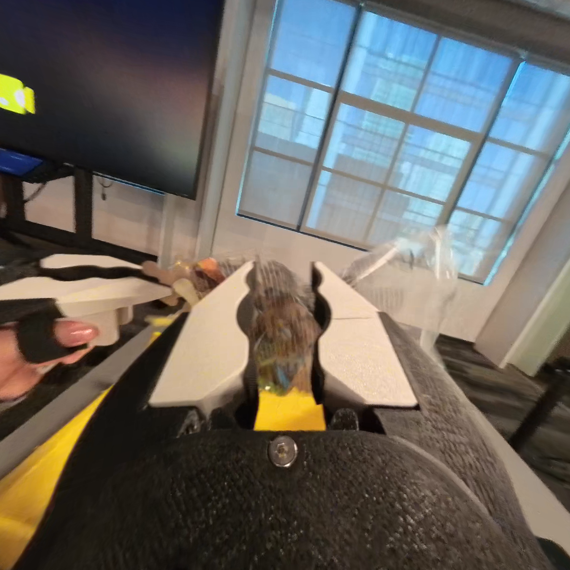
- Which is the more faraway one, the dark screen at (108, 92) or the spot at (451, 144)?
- It's the spot at (451, 144).
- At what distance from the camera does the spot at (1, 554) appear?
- 17 cm or so.
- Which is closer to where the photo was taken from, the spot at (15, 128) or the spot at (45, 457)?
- I'd say the spot at (45, 457).
